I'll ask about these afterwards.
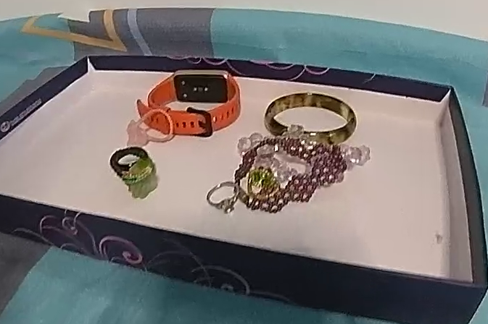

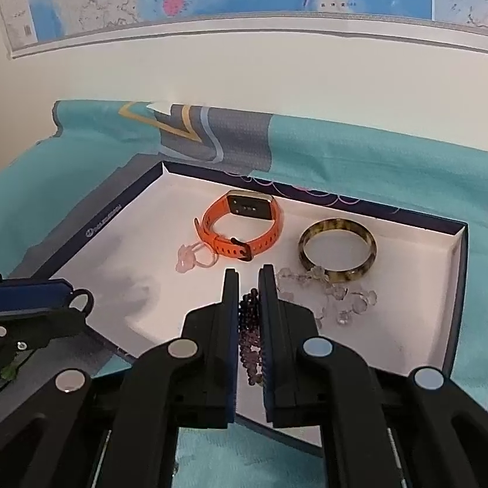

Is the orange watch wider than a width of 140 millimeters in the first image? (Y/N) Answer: N
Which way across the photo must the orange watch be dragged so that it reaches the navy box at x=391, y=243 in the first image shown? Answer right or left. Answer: right
